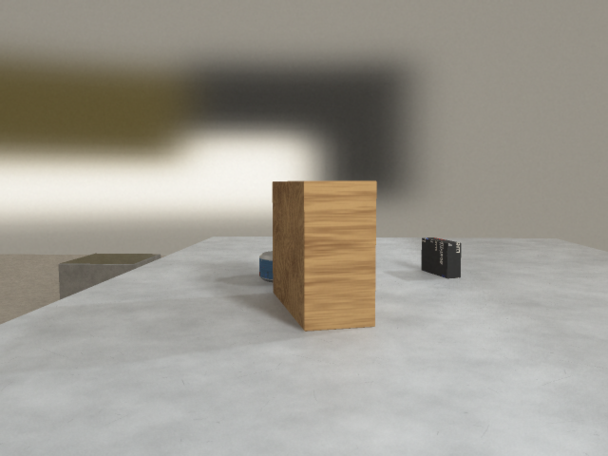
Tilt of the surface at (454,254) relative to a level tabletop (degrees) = 90
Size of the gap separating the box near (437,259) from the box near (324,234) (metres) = 0.187
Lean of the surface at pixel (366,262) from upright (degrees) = 0
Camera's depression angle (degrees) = 5
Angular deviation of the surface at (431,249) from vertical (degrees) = 0
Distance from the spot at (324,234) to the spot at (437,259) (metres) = 0.335
